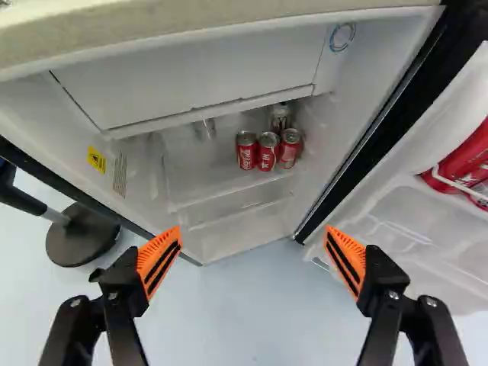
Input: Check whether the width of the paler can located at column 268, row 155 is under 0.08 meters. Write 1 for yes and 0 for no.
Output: 1
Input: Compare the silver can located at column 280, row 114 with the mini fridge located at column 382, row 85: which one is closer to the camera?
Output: the mini fridge
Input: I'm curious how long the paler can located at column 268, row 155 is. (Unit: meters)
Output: 0.098 meters
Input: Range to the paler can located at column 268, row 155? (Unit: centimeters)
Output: 45.2 centimeters
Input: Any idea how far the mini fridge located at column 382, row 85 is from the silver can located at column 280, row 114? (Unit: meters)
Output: 0.234 meters
